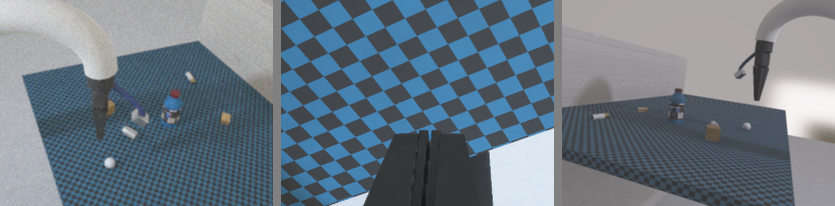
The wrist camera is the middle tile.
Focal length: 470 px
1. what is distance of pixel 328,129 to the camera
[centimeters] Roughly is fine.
30 cm
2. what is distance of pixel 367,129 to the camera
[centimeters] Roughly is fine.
30 cm
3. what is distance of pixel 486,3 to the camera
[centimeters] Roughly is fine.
23 cm
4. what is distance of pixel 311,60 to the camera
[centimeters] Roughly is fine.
26 cm
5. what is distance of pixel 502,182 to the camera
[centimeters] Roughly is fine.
172 cm
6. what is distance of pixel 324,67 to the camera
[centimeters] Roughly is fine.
26 cm
